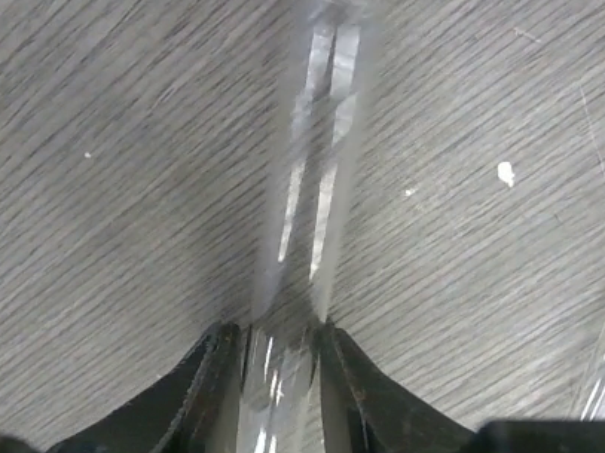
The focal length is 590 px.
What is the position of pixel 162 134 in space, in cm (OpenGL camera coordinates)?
(-3.1, 2.1, -13.2)

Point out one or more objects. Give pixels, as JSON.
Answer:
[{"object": "thin clear tube", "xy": [312, 202]}]

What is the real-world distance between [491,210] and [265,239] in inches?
2.13

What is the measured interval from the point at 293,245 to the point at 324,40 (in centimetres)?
4.7

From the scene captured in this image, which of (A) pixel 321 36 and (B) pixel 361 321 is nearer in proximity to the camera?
(A) pixel 321 36

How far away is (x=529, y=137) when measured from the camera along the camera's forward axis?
13.3 centimetres

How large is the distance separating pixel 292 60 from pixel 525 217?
0.216 feet

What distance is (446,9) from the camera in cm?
12.4

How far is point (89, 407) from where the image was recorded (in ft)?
0.517

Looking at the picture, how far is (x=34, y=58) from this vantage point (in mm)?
126

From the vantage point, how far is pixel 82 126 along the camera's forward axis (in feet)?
0.431

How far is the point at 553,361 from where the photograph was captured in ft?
0.505

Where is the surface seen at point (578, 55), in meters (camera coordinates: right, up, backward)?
(0.059, 0.036, -0.128)

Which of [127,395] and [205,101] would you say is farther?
[127,395]

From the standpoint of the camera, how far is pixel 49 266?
0.143m

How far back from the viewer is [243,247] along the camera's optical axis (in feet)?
0.465

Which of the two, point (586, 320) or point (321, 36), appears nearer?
point (321, 36)

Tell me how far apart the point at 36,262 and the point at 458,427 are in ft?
0.358
